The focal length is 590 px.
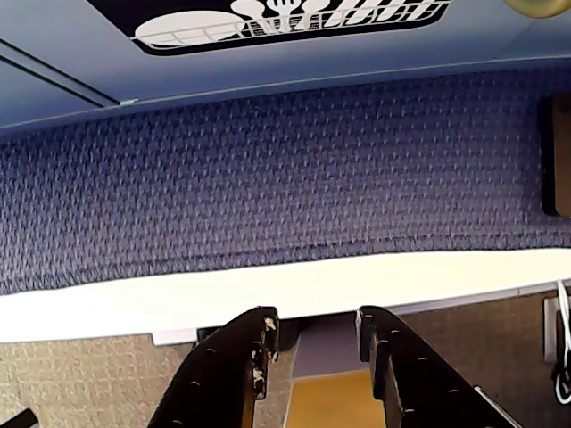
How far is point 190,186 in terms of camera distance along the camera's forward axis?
366 millimetres

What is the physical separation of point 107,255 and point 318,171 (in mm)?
146

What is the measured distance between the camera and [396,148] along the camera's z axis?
0.363 m

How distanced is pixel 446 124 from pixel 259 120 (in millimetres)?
116

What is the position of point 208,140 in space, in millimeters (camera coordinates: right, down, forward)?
(-61, -44, 364)

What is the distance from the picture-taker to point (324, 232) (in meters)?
0.369

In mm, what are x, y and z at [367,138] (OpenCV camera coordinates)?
(38, -45, 362)

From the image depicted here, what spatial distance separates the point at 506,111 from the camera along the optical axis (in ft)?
1.181

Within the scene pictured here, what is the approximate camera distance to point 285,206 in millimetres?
367

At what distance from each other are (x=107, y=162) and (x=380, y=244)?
0.181 metres

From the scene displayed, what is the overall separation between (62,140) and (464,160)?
0.255 meters

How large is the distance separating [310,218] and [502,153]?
5.02 inches

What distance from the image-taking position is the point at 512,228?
14.57 inches

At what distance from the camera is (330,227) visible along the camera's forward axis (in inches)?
14.50

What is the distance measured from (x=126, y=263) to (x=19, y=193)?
83 millimetres

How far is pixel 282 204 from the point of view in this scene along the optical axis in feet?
1.203

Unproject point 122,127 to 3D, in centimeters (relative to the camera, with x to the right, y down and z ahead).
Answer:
(-11.6, -5.3, 36.3)

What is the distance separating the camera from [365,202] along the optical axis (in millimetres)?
366
